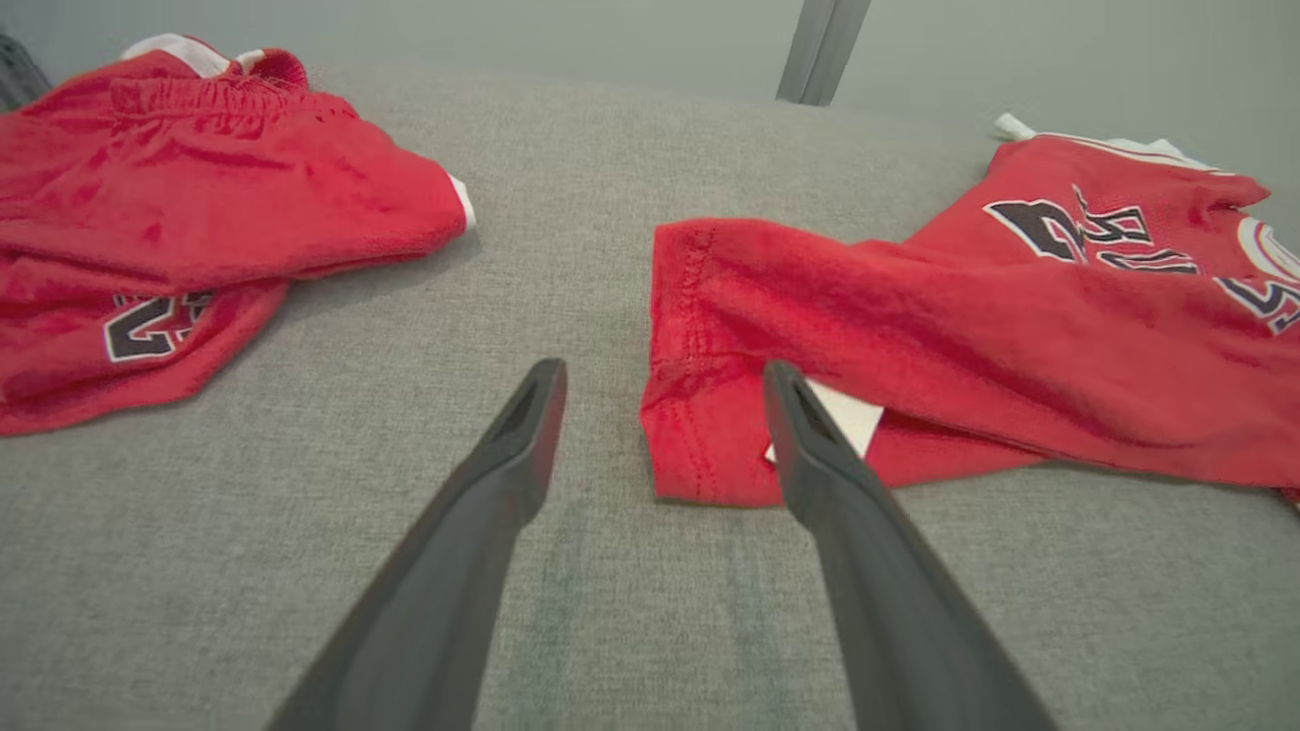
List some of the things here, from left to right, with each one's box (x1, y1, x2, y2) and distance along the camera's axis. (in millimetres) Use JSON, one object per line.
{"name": "red jersey", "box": [0, 36, 473, 435], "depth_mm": 168}
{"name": "red jersey", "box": [642, 134, 1300, 506], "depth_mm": 170}

